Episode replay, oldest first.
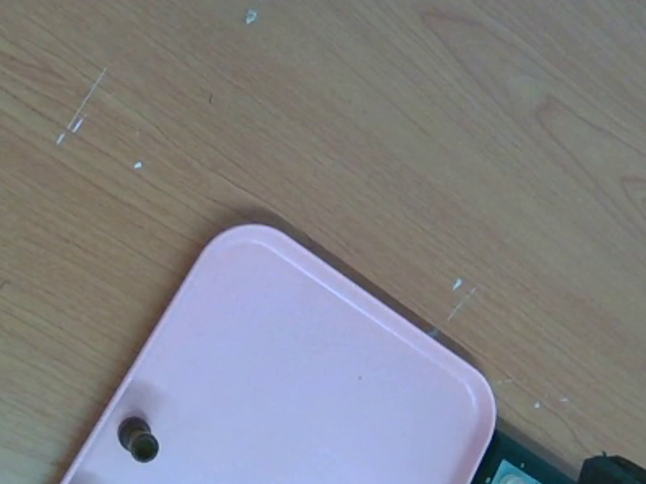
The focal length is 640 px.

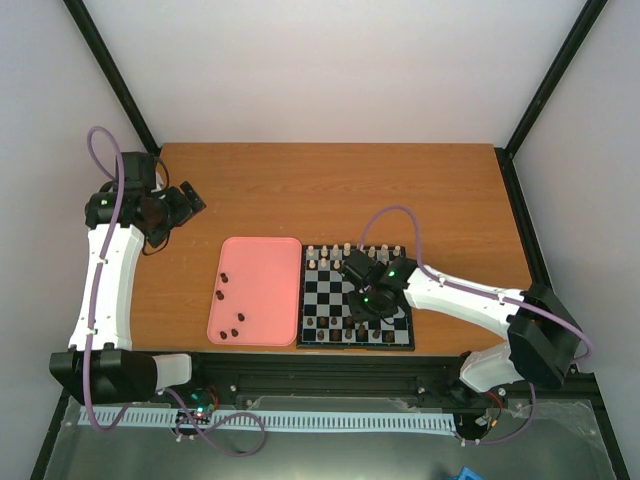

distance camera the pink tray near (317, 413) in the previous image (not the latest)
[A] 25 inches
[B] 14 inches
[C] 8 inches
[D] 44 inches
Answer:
B
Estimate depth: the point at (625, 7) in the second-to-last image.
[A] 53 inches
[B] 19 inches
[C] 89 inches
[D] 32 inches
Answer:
B
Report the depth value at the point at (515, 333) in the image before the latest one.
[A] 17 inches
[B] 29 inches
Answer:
A
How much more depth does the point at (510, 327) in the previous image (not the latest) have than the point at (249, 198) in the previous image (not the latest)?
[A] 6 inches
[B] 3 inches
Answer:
B
